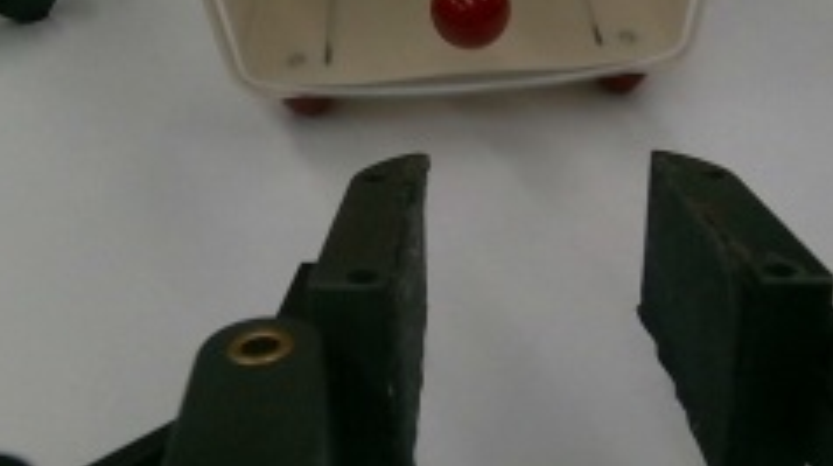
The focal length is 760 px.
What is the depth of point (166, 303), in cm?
18.0
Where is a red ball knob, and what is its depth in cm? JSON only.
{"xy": [467, 5], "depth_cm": 17.3}
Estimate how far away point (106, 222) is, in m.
0.197
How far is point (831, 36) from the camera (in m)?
0.243
